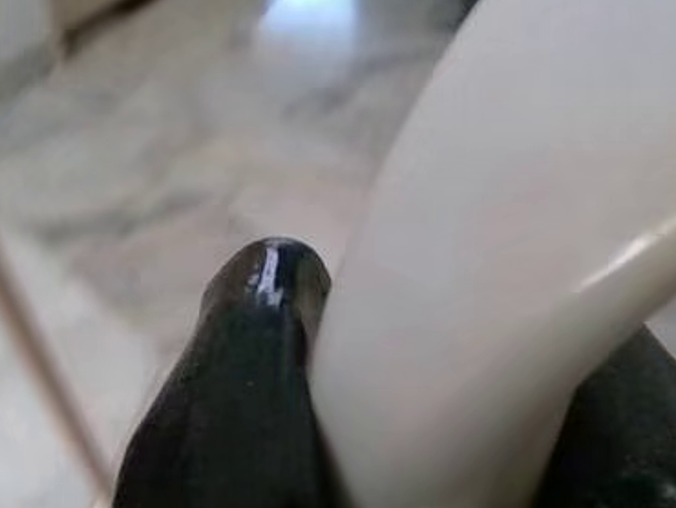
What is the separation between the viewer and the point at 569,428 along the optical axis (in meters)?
0.07

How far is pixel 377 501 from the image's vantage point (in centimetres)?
6.2

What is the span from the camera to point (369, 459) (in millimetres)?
61

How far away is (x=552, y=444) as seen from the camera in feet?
0.20

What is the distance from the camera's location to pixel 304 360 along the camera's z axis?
67 millimetres
